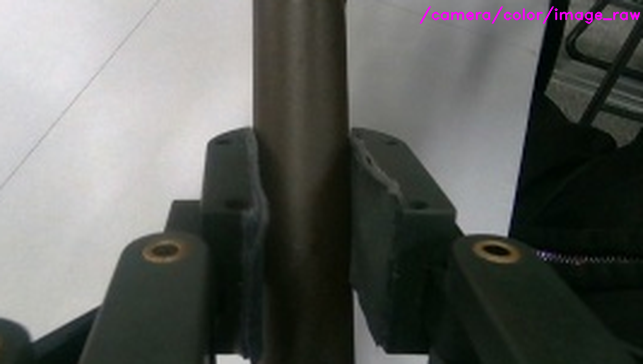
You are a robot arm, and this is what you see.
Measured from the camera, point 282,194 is 9.2 centimeters away.
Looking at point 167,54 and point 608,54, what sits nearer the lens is point 167,54.
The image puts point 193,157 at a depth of 22.6 centimeters.
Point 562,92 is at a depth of 123.0 centimeters.
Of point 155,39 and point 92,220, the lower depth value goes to point 92,220.
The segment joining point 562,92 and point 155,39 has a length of 114.8 centimeters.
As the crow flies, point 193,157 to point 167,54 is 6.7 centimeters.
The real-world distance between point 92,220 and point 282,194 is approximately 13.9 centimeters.
